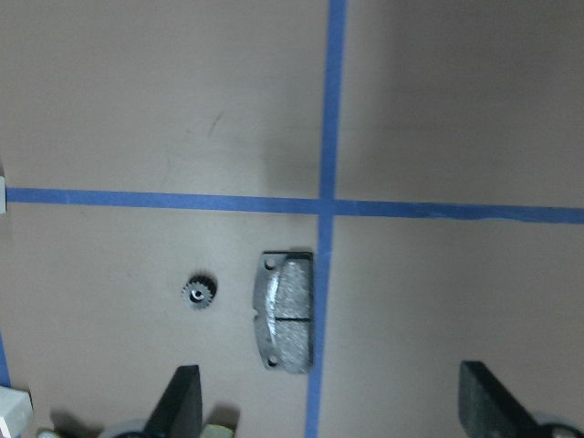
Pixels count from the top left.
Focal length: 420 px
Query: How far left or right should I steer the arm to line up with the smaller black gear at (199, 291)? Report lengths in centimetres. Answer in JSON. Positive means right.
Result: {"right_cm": -7.8}
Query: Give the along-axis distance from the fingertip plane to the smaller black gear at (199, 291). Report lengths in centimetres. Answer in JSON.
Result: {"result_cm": 12.8}
